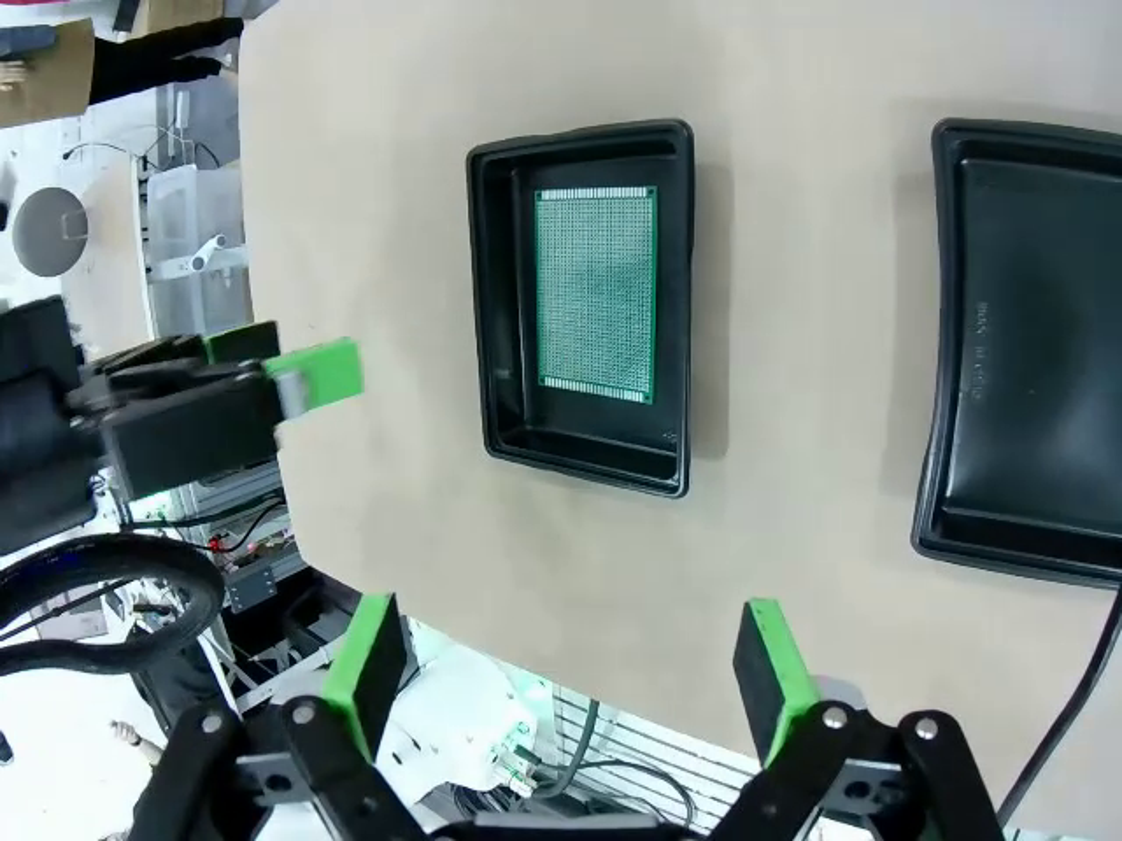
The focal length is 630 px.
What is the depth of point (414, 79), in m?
0.38
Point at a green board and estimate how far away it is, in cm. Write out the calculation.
Location: (593, 232)
Edges: (596, 188), (596, 395)
Apparent size = 395 - 188 = 207 px
Actual size: about 12.0 cm
Depth = focal length * actual size / apparent size = 630 * 12.0 / 207 = 36.5 cm
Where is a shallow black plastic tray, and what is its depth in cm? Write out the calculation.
Location: (617, 442)
Edges: (580, 130), (580, 475)
Apparent size = 475 - 130 = 345 px
Actual size: about 19.0 cm
Depth = focal length * actual size / apparent size = 630 * 19.0 / 345 = 34.7 cm
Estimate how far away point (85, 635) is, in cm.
205.7
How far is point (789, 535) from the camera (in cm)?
32.3
